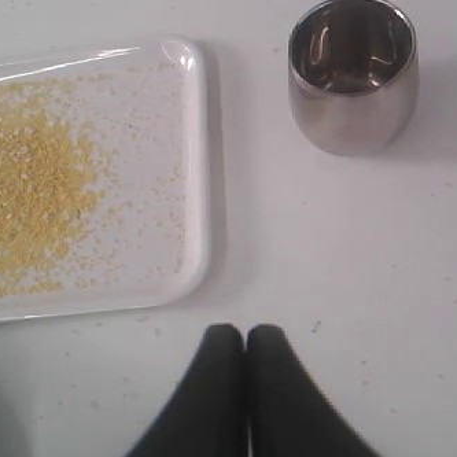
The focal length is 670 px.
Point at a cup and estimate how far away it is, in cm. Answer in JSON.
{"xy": [352, 70], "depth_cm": 42.7}
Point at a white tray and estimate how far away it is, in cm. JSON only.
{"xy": [192, 157], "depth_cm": 44.8}
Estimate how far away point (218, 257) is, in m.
0.416
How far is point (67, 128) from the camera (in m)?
0.477
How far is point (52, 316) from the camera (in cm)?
41.7
